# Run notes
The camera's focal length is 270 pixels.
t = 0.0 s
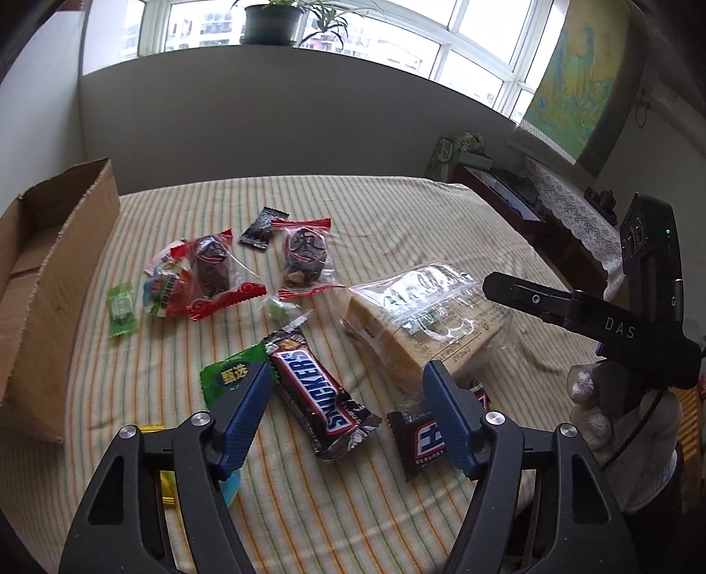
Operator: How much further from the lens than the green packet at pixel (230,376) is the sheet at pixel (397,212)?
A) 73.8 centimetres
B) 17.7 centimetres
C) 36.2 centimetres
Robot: B) 17.7 centimetres
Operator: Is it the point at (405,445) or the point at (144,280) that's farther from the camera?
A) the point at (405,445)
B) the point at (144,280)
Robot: B) the point at (144,280)
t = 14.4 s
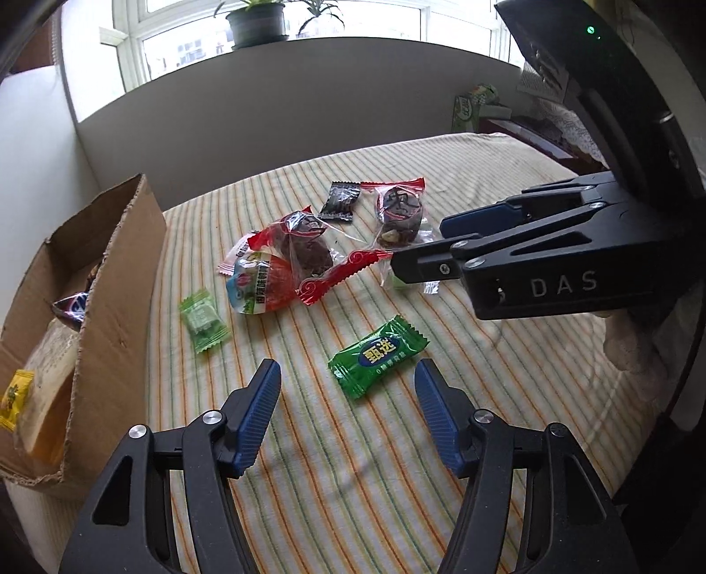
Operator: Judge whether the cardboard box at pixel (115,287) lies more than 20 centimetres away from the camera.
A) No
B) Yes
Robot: A) No
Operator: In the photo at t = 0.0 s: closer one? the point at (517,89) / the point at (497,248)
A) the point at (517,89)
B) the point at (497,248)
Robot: B) the point at (497,248)
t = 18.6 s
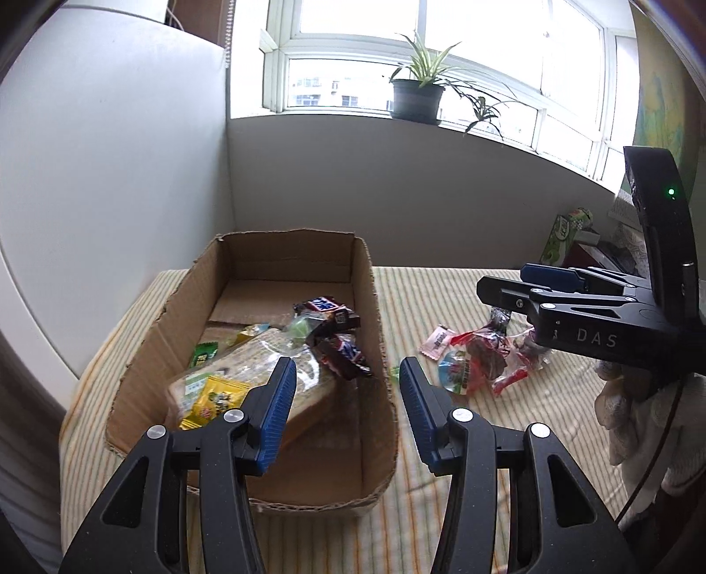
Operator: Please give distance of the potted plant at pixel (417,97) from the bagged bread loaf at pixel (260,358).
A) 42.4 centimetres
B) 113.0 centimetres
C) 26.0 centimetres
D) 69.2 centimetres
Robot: D) 69.2 centimetres
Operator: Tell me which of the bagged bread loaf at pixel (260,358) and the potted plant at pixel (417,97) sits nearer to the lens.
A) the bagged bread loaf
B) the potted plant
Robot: A) the bagged bread loaf
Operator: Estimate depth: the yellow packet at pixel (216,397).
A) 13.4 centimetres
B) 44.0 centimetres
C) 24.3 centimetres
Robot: A) 13.4 centimetres
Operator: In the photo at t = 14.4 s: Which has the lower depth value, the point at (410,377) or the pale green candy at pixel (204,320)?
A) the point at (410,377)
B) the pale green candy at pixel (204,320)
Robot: A) the point at (410,377)
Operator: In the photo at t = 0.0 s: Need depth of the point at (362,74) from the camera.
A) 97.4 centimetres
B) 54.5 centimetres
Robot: B) 54.5 centimetres
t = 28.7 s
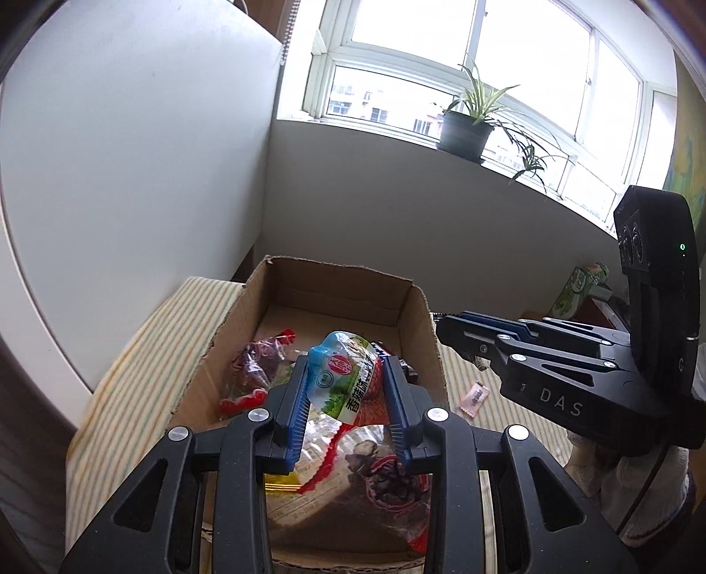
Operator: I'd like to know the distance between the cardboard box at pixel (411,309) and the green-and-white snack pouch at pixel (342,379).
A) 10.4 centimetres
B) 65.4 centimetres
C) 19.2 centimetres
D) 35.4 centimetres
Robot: C) 19.2 centimetres
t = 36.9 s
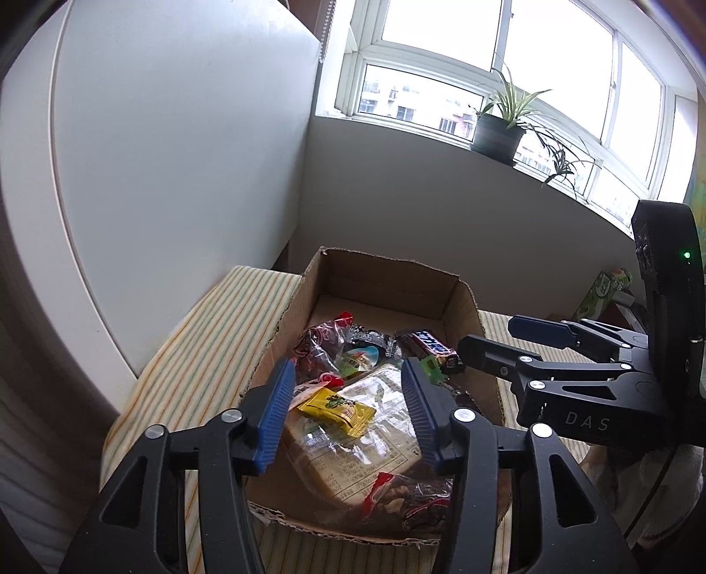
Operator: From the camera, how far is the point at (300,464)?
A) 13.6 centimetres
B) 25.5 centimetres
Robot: A) 13.6 centimetres
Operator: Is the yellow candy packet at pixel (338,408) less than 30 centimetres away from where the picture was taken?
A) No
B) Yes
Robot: B) Yes
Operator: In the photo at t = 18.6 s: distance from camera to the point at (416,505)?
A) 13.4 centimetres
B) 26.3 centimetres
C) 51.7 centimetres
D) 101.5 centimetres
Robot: A) 13.4 centimetres
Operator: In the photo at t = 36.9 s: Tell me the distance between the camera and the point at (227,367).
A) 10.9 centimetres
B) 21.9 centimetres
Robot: B) 21.9 centimetres
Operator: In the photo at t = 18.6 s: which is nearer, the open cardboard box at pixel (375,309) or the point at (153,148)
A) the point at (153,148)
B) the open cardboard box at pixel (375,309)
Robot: B) the open cardboard box at pixel (375,309)
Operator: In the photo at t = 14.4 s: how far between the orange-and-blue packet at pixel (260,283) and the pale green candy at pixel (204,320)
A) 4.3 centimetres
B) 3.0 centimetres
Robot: A) 4.3 centimetres
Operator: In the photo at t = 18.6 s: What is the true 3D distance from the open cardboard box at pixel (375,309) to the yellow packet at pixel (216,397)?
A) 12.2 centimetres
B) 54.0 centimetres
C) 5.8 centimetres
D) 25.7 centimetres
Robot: A) 12.2 centimetres
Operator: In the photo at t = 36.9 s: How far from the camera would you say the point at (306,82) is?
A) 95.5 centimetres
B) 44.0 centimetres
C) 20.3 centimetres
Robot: B) 44.0 centimetres
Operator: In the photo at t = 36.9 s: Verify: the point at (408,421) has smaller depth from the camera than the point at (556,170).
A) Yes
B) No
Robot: A) Yes
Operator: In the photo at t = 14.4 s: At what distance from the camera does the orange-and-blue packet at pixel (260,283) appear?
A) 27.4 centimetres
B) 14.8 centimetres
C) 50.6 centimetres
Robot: B) 14.8 centimetres
